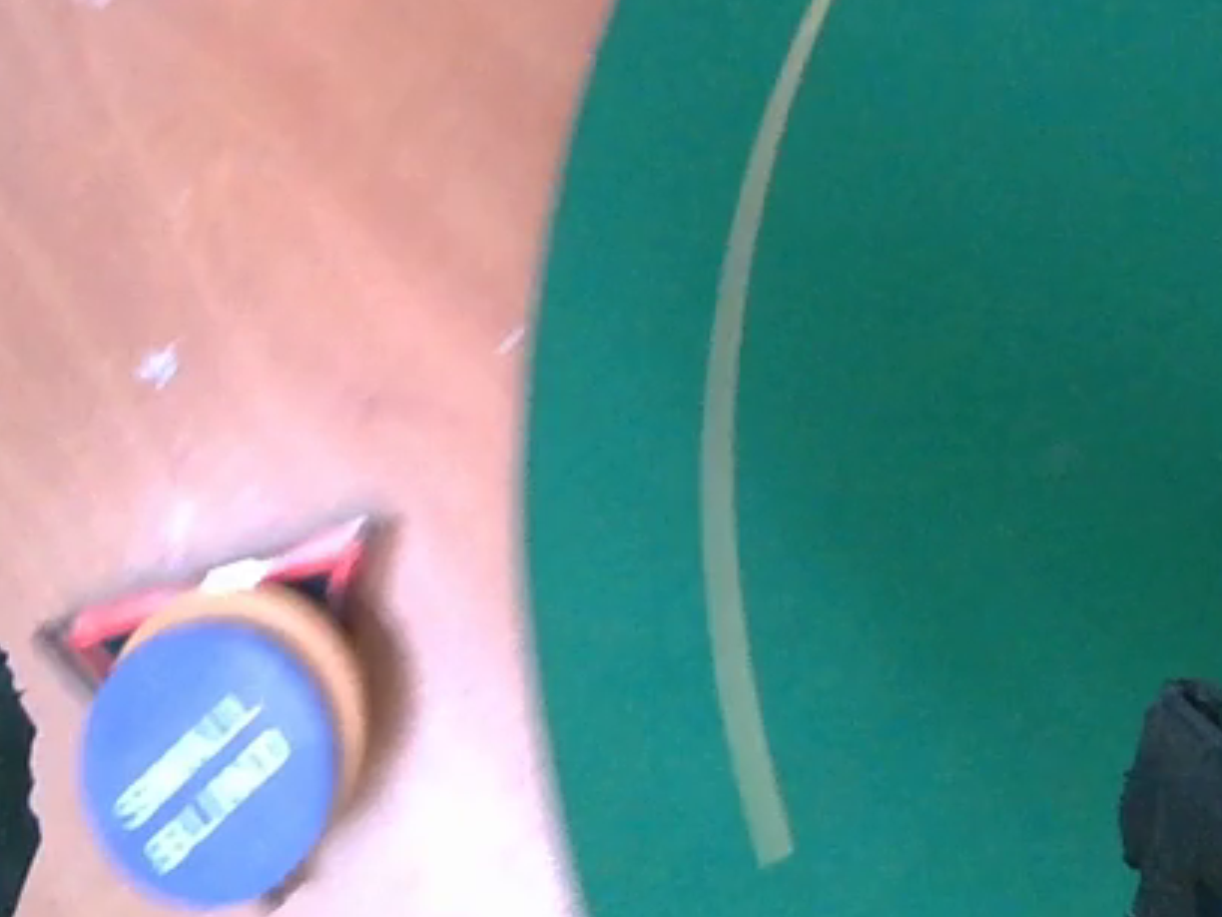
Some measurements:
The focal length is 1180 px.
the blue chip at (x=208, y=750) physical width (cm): 4.8
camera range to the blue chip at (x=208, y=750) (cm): 20.0
